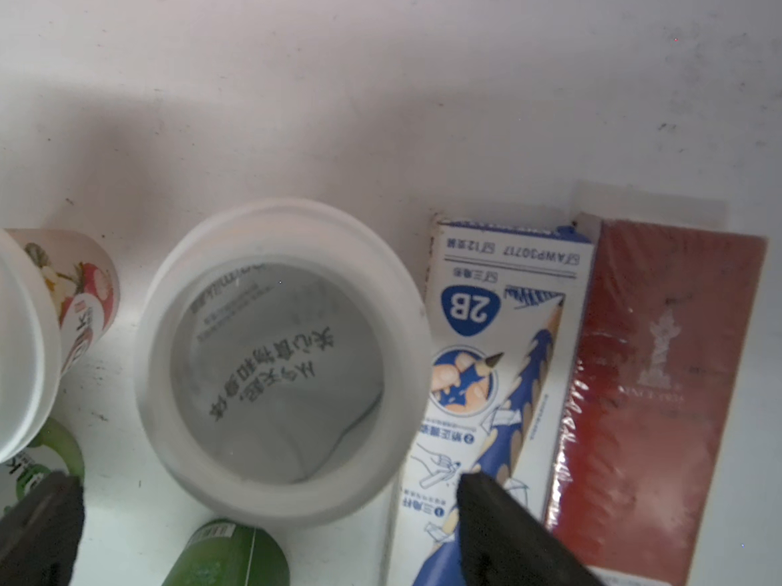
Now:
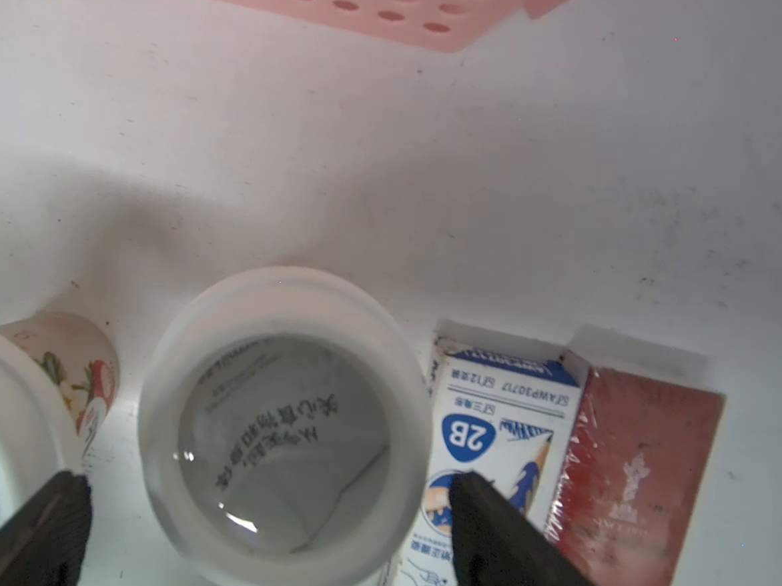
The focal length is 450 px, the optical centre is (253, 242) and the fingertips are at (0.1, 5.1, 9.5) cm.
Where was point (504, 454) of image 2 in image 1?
[511, 323]
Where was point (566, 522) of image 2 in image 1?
[588, 392]
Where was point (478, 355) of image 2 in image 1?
[476, 223]
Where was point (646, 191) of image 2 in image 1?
[658, 25]
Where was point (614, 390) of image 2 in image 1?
[632, 242]
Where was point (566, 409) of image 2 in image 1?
[578, 268]
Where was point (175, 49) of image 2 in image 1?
out of view
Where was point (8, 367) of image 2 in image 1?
out of view
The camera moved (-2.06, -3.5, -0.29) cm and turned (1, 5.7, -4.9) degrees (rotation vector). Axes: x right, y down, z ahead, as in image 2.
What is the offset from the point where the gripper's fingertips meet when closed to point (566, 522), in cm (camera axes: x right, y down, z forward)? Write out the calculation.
Match in image 1: (588, 392)
Lens distortion: small, but non-square pixels can throw off triangulation
Depth by eye ≈ 15.8 cm
Right of the camera ≈ 11.0 cm
Down from the camera ≈ 9.2 cm
Offset = (right, down, depth) − fingertips = (11.0, 9.2, 15.8) − (0.1, 5.1, 9.5) = (10.9, 4.1, 6.3) cm
Between the fingers? no
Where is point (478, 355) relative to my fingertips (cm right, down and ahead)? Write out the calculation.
Match in image 1: (476, 223)
Lens distortion: small, but non-square pixels can throw off triangulation
Depth by eye ≈ 16.2 cm
Right of the camera ≈ 8.1 cm
Down from the camera ≈ 3.8 cm
Offset = (right, down, depth) − fingertips = (8.1, 3.8, 16.2) − (0.1, 5.1, 9.5) = (8.0, -1.3, 6.7) cm
Between the fingers? no
